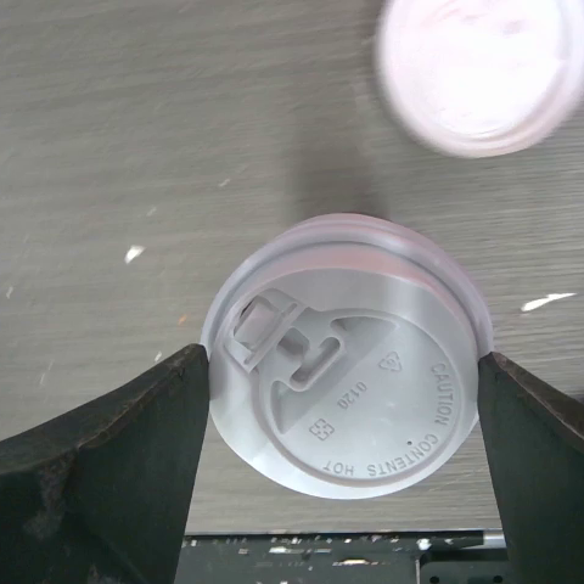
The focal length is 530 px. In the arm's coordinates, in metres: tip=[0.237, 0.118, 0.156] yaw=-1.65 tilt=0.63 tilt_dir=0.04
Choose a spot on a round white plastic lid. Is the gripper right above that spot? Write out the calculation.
Round white plastic lid: pixel (348, 333)
Spot straight below the gripper: (344, 362)
Offset right in the picture ~ 0.001 m
Offset up in the picture ~ 0.010 m
Picture right, in the arm's axes = (cos(yaw), sin(yaw)) = (cos(-1.65), sin(-1.65)) = (-0.079, -0.997)
Picture up, in the arm's axes = (-sin(yaw), cos(yaw)) = (0.997, -0.079)
Move = offset right * picture right + offset up * picture up = 0.001 * (-0.079, -0.997) + 0.010 * (0.997, -0.079) = (0.010, -0.002) m
New position = tip + move = (0.237, 0.118) + (0.010, -0.002) = (0.247, 0.116) m
Length of the move = sqrt(0.010**2 + (-0.002)**2) = 0.010 m
Lined up (within 0.02 m)? 0.010 < 0.02, so yes
